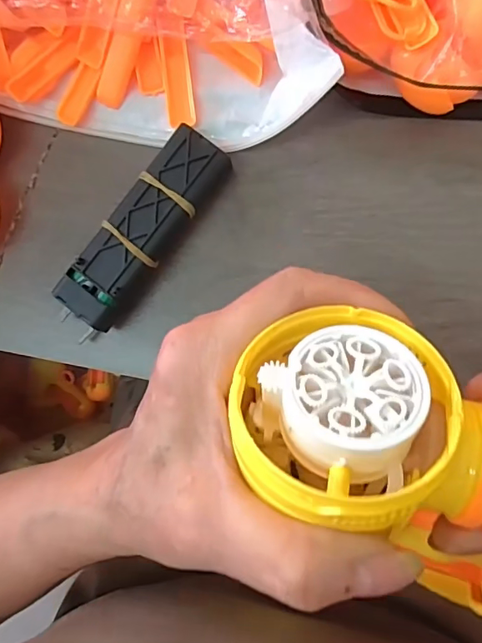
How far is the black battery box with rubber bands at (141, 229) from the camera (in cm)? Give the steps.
Opposite edges: (210, 141), (76, 317)
Physical span ≈ 11.4 cm
Span in the image = √((210 − 76)² + (317 − 141)²) = 221 px
Focal length ≈ 490 px
Distance = focal length × physical span / span in the image = 490 × 11.4 / 221 = 25.3 cm
